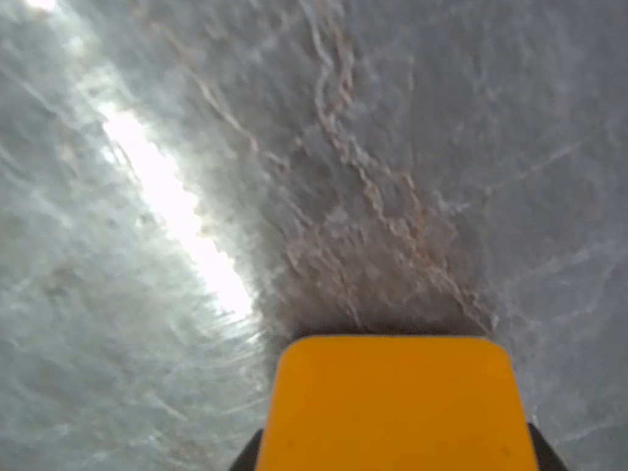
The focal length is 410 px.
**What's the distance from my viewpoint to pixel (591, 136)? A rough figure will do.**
6cm.

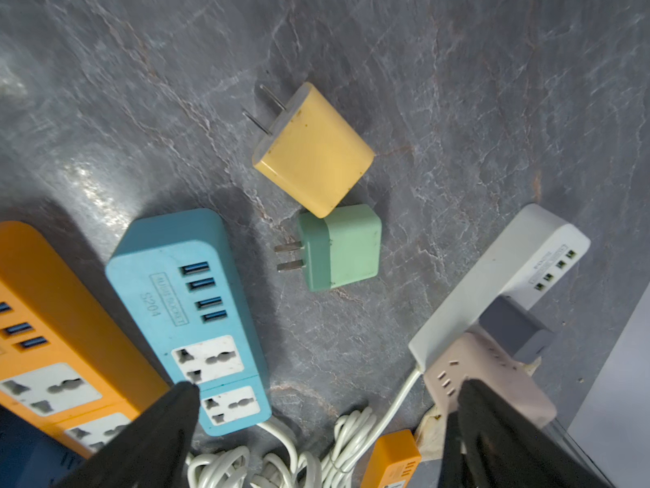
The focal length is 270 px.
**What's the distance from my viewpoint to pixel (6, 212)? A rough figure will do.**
13cm.

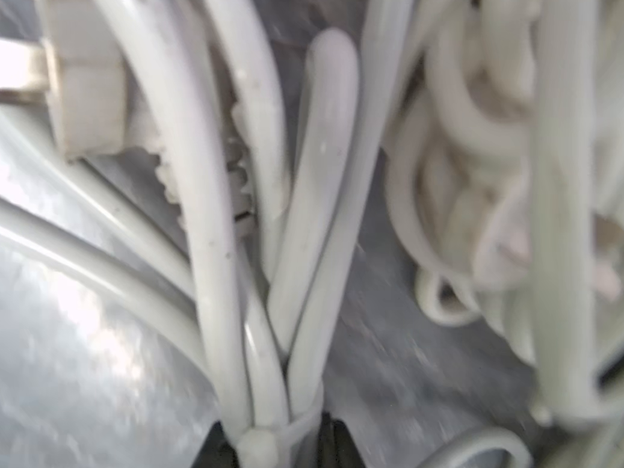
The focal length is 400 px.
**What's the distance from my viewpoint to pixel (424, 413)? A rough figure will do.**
16cm.

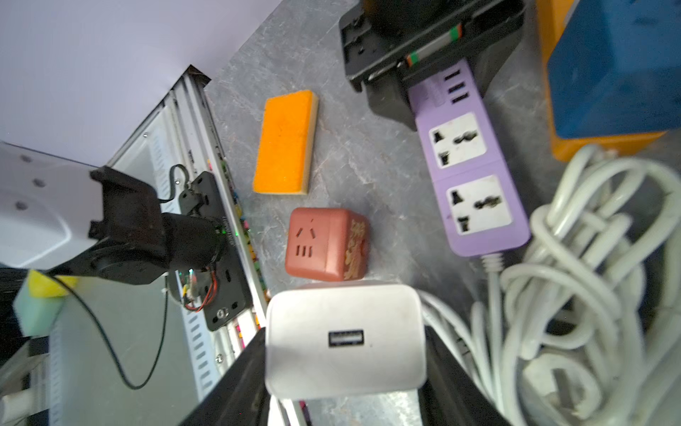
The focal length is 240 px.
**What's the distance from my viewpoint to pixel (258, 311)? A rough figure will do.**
28cm.

